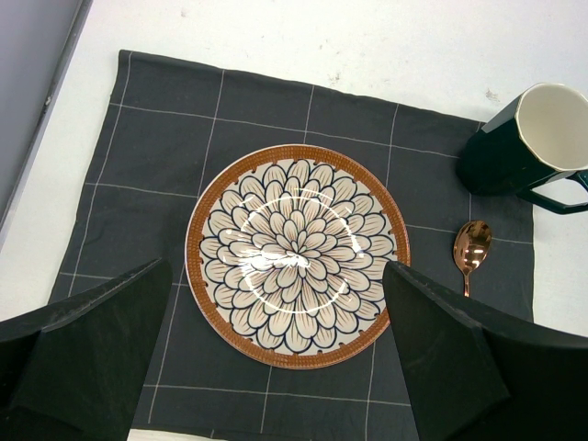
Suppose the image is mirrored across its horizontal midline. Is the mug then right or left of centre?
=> Right.
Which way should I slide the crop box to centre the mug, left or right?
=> Right.
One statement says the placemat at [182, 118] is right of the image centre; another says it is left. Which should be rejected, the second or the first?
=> The first.
